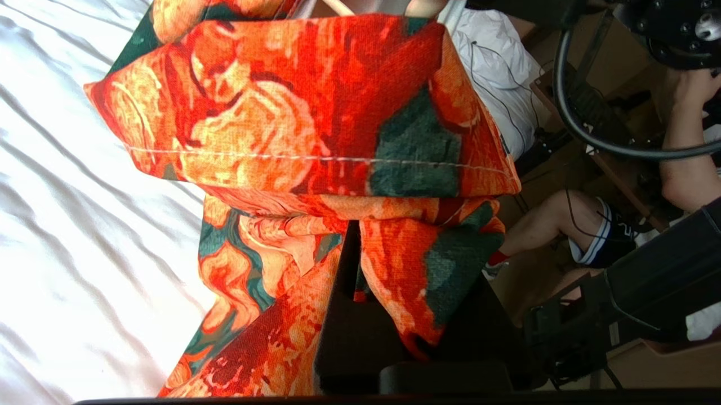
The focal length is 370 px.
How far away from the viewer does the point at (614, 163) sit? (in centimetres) ~91.6cm
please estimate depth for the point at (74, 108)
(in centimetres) ~42.6cm
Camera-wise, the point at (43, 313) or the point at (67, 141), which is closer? The point at (43, 313)
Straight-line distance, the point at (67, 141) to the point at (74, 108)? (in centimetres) ~4.9cm
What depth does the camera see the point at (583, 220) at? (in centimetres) ~114.2cm
